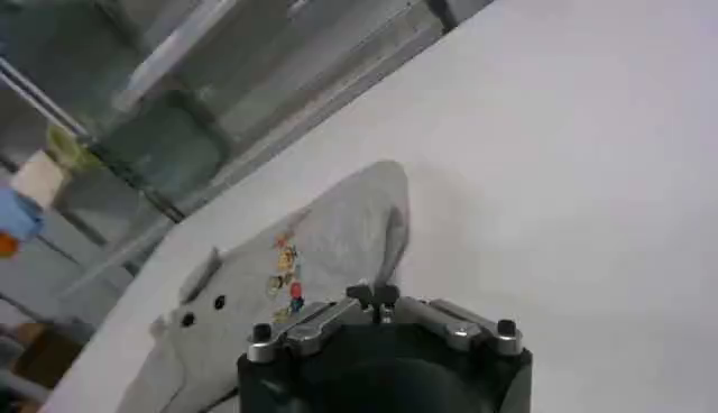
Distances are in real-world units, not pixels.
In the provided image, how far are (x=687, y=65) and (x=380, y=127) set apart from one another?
1.187 ft

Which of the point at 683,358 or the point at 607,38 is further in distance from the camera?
the point at 607,38

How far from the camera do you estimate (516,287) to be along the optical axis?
206 mm

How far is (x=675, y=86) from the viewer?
8.98 inches

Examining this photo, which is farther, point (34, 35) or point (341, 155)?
point (34, 35)

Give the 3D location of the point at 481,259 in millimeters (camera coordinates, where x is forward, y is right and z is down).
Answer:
(236, 77, 31)

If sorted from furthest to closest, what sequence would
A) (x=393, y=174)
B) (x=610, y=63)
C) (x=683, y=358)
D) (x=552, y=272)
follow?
(x=393, y=174), (x=610, y=63), (x=552, y=272), (x=683, y=358)

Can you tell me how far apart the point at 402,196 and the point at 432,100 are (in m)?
0.19

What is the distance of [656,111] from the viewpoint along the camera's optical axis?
0.23 m

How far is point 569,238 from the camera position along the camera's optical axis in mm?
205

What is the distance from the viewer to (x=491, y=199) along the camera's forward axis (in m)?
0.27

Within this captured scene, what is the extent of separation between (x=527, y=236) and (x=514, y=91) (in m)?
0.19

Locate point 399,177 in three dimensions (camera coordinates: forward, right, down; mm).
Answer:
(375, 39, -34)

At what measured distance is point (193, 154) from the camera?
1.20 m

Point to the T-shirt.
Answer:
(302,258)

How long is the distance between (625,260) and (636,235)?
0.053 ft

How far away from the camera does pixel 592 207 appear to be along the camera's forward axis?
208 millimetres

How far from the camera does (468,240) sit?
25.6 centimetres
